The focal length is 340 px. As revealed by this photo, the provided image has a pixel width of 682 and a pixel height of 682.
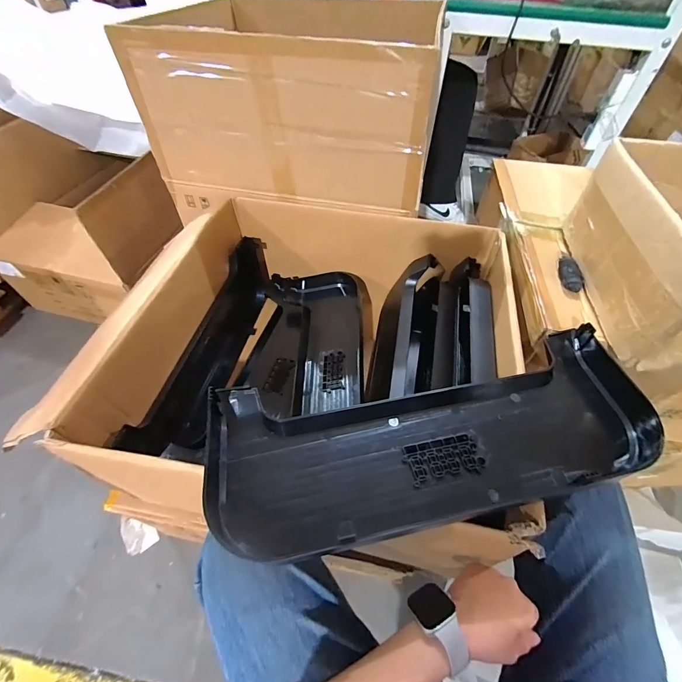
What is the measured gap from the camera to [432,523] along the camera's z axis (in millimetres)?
361

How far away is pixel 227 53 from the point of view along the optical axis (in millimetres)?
555

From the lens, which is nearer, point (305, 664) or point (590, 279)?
point (305, 664)

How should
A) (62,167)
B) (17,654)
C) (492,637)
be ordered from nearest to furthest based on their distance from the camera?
(492,637) → (17,654) → (62,167)

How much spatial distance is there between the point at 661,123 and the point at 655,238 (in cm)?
171.6

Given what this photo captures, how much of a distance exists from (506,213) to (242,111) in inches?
21.04

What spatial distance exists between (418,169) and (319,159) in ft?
0.620

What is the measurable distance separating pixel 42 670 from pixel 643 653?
987 millimetres

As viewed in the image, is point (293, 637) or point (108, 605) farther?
point (108, 605)

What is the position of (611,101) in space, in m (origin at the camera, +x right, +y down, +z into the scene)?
(0.739, -0.654, 0.879)

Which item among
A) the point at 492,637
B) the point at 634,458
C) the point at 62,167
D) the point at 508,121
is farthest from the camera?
the point at 508,121

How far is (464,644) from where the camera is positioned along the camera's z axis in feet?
1.070

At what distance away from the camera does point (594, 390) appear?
17.50 inches

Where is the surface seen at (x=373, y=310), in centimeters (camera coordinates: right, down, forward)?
(8.6, -8.0, 87.1)

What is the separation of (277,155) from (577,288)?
58.5 centimetres

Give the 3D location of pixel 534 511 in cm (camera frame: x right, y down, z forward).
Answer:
(20.4, 17.8, 36.0)

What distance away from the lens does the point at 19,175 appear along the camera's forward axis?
1.122m

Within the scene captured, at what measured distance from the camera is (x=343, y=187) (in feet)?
2.250

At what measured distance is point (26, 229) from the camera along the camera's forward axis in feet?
3.524

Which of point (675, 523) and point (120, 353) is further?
point (675, 523)

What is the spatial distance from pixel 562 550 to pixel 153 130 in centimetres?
94.9

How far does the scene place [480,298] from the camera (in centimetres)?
62.4

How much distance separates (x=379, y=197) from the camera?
0.680m
